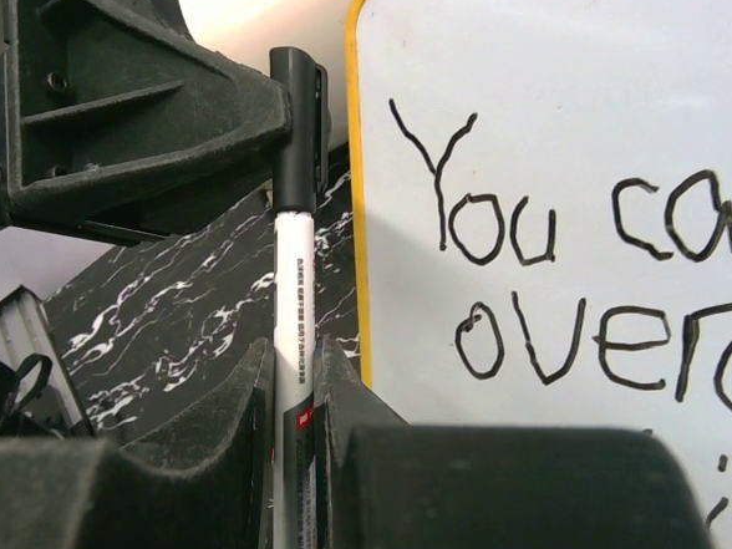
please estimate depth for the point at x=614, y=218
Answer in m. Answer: 0.222
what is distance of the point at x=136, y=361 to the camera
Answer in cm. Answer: 49.9
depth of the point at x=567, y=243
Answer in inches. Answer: 9.1
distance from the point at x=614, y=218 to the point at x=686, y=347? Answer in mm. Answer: 58
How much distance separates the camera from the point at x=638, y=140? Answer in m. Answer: 0.213
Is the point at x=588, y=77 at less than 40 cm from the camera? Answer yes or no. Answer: Yes.
